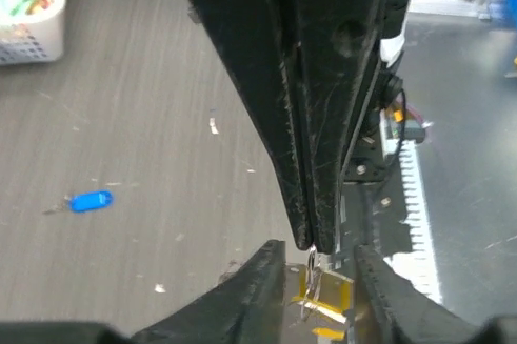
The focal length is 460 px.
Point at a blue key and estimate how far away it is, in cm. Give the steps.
Pixel: (93, 201)
Edges: (70, 205), (112, 197)
Size in pixels = √((112 − 70)² + (205 − 197)²) = 43 px
True size ≈ 4.9 cm
Depth = focal length × true size / size in pixels = 460 × 4.9 / 43 = 52.4 cm
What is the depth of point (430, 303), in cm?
9.1
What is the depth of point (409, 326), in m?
0.077
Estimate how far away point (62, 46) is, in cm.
64.8
